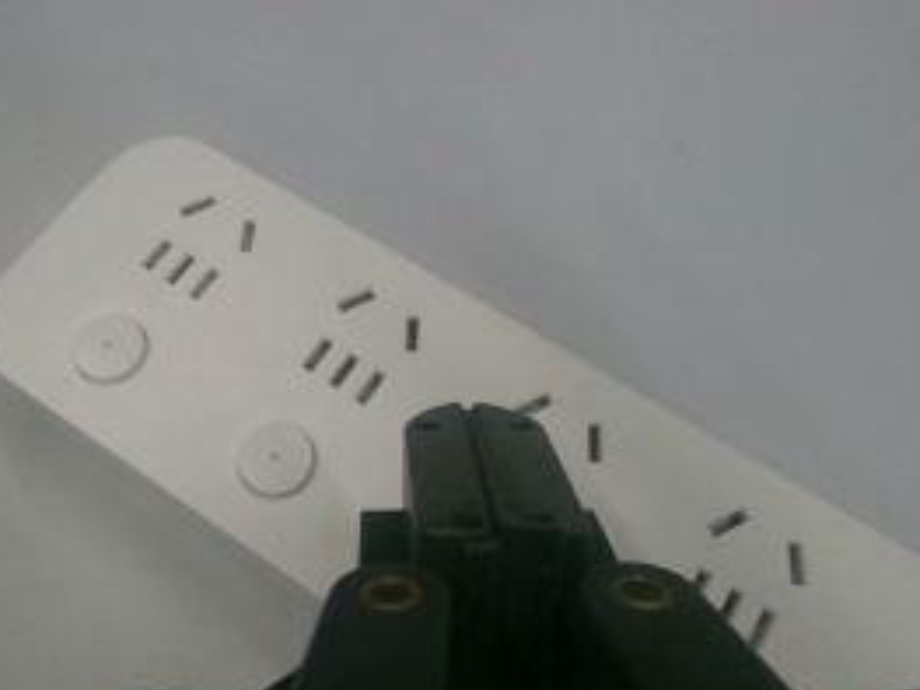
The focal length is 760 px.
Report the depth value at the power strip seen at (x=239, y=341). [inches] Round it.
~6in

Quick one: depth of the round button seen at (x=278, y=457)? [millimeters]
~145mm

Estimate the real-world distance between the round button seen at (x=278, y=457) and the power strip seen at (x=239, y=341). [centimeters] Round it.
~3cm

